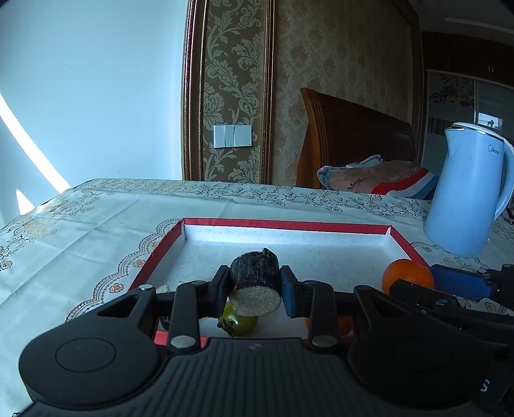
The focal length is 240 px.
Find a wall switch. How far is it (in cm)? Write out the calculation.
Location: (241, 131)
Edges: (242, 124), (242, 146)
Span in the image = 146 - 124 = 22 px
Real span ≈ 8.9 cm
Distance from the camera = focal length · real span / span in the image = 240 · 8.9 / 22 = 97.1 cm
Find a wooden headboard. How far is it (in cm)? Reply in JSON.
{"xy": [345, 132], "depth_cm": 125.4}
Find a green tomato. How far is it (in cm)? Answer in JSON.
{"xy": [236, 325], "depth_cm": 17.8}
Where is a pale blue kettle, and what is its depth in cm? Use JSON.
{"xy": [452, 216], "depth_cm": 31.5}
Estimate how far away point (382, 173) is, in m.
1.20
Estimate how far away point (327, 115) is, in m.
1.15
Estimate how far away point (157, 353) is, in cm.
5.3
